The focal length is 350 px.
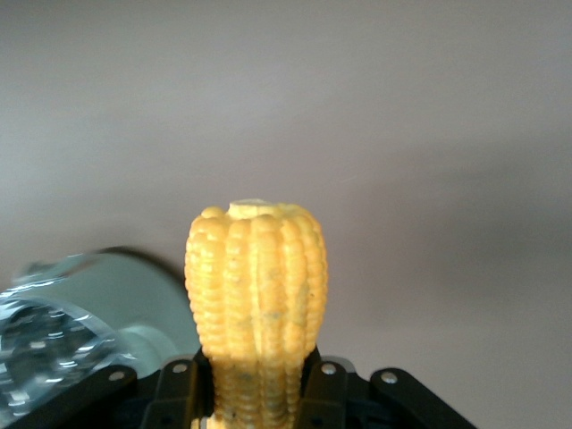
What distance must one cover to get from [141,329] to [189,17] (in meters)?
0.341

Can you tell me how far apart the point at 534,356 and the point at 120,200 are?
1.741 feet

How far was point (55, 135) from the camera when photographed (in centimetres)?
44.9

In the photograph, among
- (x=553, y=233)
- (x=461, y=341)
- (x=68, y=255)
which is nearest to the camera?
(x=553, y=233)

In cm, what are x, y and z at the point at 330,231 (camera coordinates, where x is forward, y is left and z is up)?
(39.9, -4.8, -1.8)

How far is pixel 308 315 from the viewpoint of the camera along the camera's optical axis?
11.6 cm

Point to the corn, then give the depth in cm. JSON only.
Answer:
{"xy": [257, 277], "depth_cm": 10.7}

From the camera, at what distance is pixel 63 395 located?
101 millimetres

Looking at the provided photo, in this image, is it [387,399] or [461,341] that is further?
[461,341]

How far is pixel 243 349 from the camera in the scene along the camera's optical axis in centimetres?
11.2

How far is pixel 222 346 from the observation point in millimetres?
114

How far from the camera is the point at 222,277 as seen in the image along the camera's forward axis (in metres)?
0.108

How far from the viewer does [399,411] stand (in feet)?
0.321

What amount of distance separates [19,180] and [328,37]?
0.461 metres

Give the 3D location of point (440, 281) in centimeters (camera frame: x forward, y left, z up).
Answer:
(38.5, -17.0, -7.3)

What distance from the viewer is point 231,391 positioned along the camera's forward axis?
0.117m

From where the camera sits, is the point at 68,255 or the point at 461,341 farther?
the point at 68,255

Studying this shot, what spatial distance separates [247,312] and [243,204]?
36 mm
